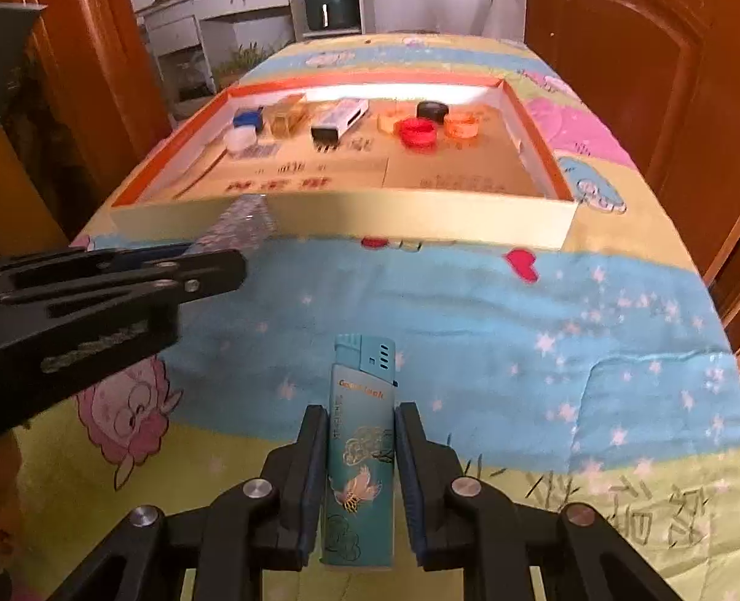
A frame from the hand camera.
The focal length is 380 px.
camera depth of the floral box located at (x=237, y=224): 168 millimetres
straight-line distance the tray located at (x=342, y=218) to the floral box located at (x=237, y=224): 62 millimetres
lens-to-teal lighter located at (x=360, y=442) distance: 112 millimetres
